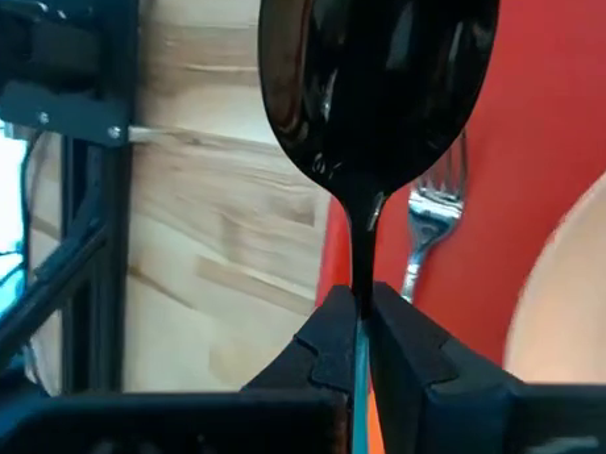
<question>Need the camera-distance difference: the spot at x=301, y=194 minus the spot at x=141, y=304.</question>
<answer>approximately -4.4 inches</answer>
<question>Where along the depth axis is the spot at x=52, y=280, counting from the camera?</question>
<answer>approximately 13.0 inches</answer>
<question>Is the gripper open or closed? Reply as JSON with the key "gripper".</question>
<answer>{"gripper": "closed"}</answer>
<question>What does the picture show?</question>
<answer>A gripper holds a shiny black spoon-like utensil above a table with a fork on a red surface.</answer>
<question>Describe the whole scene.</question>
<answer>A black gripper holds a dark, glossy spoon-like utensil upright in the middle of the view. Behind it, a metal fork lies on a red surface, with part of a pale rounded dish at the right edge. On the left are a light wooden surface and a dark metal frame.</answer>
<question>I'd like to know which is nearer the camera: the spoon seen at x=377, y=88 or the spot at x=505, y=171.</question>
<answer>the spoon seen at x=377, y=88</answer>
